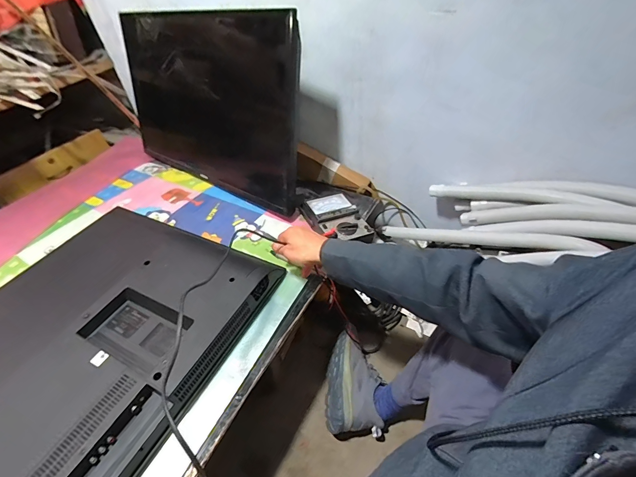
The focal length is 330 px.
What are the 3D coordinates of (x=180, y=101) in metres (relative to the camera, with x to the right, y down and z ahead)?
(-0.533, -0.530, 1.290)

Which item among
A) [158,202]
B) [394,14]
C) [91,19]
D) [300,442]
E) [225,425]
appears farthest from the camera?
[91,19]

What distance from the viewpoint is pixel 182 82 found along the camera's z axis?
1247mm

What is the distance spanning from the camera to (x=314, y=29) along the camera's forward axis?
74.0 centimetres

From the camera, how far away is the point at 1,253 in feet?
2.623

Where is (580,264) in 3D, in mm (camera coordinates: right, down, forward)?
(233, 23, 296)

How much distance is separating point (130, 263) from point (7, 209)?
23.02 inches

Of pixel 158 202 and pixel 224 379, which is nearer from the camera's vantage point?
pixel 224 379

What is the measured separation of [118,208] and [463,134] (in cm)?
92.1

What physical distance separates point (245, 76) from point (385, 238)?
2.932 feet

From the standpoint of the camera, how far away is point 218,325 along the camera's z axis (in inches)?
23.28

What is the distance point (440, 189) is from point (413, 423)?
21.70 inches

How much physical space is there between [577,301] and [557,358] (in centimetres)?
5.1

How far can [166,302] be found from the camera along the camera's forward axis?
0.602m

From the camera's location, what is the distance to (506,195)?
2.471 feet

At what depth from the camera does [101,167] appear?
44.44 inches

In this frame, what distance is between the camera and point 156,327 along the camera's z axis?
0.599 meters

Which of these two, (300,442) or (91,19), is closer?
(300,442)

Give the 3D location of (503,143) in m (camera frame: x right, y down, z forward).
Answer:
(0.468, -0.239, 0.845)

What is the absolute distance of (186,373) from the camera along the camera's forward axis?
0.529 metres

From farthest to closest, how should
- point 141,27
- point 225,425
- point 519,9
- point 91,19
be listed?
point 141,27 > point 91,19 > point 519,9 > point 225,425

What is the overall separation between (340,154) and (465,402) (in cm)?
69.3

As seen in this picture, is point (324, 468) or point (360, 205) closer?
point (324, 468)
